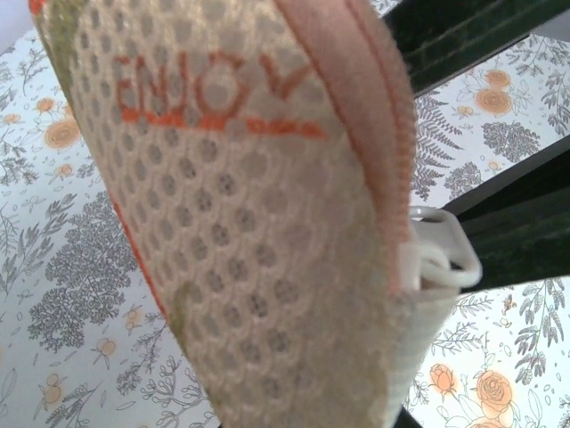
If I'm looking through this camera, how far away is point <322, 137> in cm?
approximately 4.6 cm
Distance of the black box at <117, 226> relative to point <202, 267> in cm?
no black box visible
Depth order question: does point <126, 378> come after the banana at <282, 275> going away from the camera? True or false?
not in frame
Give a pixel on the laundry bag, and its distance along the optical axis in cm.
<243, 223>, 5.5 cm
